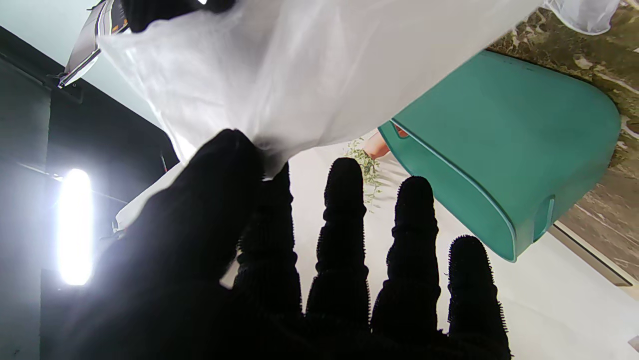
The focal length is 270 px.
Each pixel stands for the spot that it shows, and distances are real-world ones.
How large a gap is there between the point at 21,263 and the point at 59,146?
1.116 m

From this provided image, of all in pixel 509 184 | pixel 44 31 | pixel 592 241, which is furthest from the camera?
pixel 44 31

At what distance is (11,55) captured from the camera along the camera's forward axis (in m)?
2.486

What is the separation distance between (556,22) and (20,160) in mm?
3416

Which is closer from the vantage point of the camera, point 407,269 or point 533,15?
point 407,269

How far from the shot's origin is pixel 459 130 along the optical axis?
0.269 m

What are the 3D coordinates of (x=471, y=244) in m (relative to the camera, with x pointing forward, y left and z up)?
(0.120, -0.065, -0.026)

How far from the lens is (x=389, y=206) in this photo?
706 mm

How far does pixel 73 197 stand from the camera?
2.148 m

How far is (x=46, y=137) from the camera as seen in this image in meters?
2.477

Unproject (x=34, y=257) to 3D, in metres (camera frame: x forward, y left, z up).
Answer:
(2.027, 2.191, -0.554)

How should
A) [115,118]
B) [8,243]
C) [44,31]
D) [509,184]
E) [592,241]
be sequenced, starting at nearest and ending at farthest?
1. [509,184]
2. [592,241]
3. [8,243]
4. [44,31]
5. [115,118]

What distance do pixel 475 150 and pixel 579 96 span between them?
102 millimetres

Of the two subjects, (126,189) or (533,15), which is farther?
(126,189)

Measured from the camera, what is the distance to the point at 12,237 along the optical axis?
1.986 m

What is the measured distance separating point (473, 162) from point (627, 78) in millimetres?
136

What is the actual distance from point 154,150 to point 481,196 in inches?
136.64

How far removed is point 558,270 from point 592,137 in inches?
15.52

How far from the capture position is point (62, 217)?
2.153 metres

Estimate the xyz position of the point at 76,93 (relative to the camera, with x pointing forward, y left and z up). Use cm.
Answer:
(277.5, 254.7, 93.9)

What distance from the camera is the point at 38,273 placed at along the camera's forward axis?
1999 mm

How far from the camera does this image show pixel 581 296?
0.475 metres

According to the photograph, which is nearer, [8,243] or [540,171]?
[540,171]
